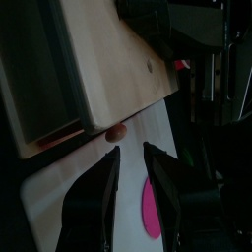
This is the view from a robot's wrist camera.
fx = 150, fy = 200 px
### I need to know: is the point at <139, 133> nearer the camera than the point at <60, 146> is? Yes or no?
no

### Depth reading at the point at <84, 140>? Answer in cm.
Roughly 19.3 centimetres.

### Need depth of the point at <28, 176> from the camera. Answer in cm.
Roughly 14.3 centimetres.

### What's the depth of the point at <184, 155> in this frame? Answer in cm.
Its depth is about 38.0 centimetres.

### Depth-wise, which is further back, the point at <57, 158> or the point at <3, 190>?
The point at <57, 158> sits farther back.

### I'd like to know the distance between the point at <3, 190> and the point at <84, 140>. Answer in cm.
8.7 centimetres or so.

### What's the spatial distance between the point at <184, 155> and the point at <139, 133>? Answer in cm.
Somewhere around 17.2 centimetres.

